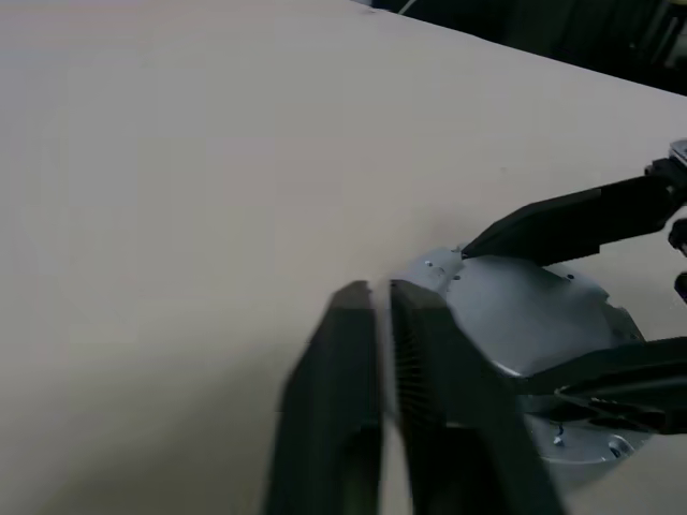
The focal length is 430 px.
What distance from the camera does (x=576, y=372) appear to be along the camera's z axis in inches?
4.99

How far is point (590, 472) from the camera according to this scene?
12.7 cm

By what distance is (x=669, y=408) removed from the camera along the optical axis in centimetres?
11.6

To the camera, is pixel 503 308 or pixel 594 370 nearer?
pixel 594 370

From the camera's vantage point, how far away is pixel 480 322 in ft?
0.529

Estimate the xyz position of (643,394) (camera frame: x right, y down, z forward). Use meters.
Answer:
(0.085, 0.039, 0.117)

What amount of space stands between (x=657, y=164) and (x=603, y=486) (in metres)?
0.123

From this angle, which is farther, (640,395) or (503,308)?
(503,308)

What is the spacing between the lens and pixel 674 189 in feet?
0.533

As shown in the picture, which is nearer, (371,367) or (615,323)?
(371,367)

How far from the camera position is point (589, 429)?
0.127 m

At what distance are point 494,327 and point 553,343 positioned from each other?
0.070 ft

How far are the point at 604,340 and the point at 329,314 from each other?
0.424 ft

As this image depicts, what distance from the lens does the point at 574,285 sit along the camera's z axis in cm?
17.8

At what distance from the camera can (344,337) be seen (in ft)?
0.234

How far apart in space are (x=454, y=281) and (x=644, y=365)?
7.3 centimetres

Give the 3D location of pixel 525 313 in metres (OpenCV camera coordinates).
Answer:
(0.073, 0.023, 0.165)

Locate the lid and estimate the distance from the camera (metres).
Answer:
(526, 323), 0.162 metres
